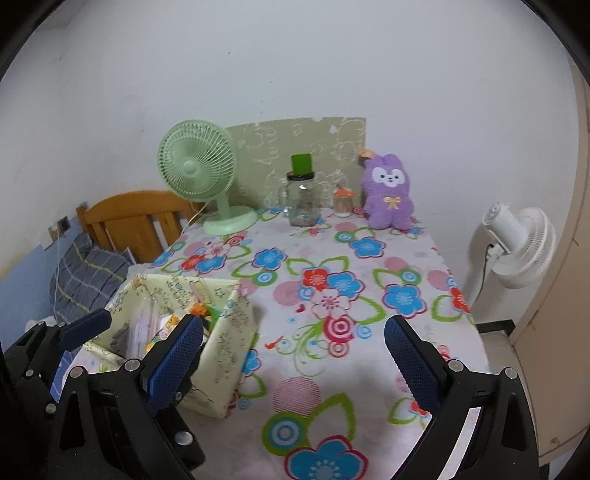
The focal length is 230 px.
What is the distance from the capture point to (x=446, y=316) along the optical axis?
0.302 metres

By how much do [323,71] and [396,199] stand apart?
41.2 cm

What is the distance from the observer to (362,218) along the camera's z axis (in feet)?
2.043

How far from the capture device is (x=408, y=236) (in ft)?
1.701

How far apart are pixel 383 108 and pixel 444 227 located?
0.448 metres

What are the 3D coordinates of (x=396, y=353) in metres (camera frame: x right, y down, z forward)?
(0.052, 0.050, 0.098)

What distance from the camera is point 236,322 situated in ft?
0.835

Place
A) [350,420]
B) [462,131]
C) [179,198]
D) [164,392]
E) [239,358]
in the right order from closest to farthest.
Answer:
[164,392] → [350,420] → [239,358] → [462,131] → [179,198]

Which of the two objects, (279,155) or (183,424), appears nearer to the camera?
(183,424)

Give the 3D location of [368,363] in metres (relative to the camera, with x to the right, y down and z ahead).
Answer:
(0.099, 0.145, 0.263)

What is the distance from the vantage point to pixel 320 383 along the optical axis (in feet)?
0.817

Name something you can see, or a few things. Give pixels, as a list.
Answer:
- white fan (516, 247)

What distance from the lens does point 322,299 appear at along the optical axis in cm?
37.5

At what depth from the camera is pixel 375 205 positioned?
0.546 m

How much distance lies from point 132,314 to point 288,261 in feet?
1.053

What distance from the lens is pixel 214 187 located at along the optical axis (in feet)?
1.703

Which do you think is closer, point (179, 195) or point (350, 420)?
point (350, 420)

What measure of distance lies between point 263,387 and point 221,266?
0.301 meters
